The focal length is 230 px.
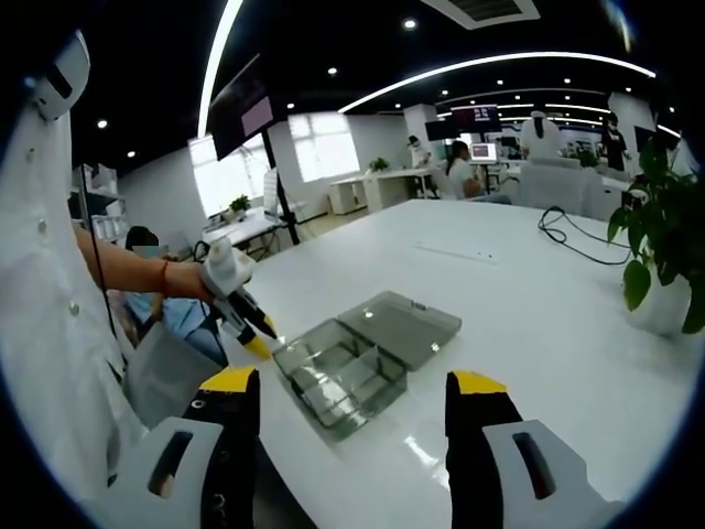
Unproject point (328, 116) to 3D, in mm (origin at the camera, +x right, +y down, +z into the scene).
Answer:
(-605, -3837, 4902)

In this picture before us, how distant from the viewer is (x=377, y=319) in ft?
1.210

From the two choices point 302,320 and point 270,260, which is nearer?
point 302,320

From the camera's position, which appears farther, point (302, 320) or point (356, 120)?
point (356, 120)

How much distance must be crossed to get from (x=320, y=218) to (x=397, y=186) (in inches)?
74.89

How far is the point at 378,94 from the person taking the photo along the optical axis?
4.127m

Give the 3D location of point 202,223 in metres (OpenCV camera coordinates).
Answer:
(-3.068, -0.949, 3.966)

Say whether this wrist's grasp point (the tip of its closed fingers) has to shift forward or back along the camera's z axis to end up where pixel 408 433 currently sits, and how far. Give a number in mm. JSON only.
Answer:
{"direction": "forward", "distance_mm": 79}

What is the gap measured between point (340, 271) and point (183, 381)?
469 millimetres

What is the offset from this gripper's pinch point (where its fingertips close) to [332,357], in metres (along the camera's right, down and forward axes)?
(-0.036, 0.074, 0.217)

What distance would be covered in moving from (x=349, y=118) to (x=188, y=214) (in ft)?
14.861

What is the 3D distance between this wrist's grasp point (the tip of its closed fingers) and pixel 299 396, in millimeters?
161

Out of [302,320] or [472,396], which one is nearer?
[472,396]

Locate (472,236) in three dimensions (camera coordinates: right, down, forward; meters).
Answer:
(0.366, -0.103, 0.648)

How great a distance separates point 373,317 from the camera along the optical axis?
37.2 cm

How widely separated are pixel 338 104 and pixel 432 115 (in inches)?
91.80

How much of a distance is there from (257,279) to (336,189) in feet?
14.445

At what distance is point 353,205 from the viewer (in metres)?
4.972

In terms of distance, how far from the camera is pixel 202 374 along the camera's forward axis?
0.282 meters

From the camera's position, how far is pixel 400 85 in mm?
3548

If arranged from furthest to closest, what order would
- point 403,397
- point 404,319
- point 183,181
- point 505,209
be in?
point 183,181, point 505,209, point 404,319, point 403,397

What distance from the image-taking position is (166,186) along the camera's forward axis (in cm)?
341.8

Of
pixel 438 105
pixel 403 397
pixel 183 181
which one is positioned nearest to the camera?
pixel 403 397

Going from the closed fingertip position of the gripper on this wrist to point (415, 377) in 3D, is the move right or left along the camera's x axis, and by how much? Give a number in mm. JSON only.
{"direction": "right", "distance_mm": 78}

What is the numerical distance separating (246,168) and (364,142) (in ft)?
10.256

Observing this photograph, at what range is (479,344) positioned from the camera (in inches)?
11.47

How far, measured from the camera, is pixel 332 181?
5309 mm
